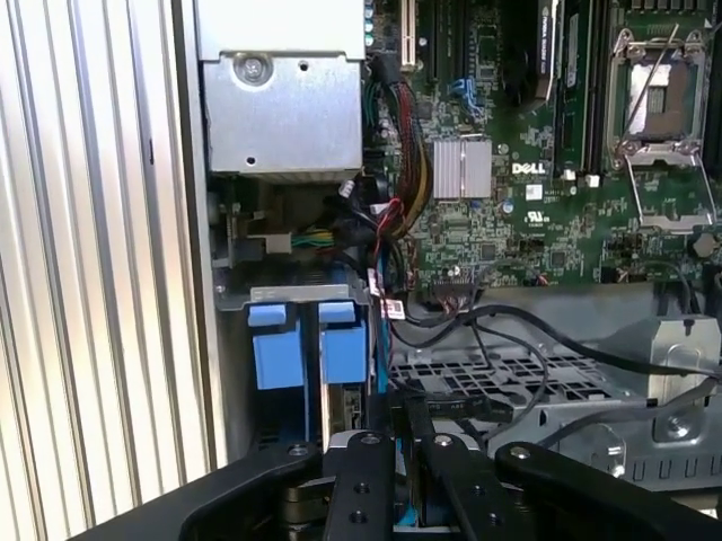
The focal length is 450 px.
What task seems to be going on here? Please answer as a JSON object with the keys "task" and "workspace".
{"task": "working on the internal parts of a computer with a gripper, possibly assembling or disassembling it", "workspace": "an open computer case"}
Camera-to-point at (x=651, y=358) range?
0.287 m
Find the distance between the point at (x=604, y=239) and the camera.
0.357 m
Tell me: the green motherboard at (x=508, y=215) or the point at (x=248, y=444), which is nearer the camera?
the point at (x=248, y=444)
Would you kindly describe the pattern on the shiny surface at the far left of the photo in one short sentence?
It has long, roughly parallel ridges running up and down.
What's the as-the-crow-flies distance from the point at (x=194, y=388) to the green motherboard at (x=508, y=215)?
0.282 m
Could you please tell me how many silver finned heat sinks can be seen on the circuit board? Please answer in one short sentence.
There is one silver finned heat sink on the board.
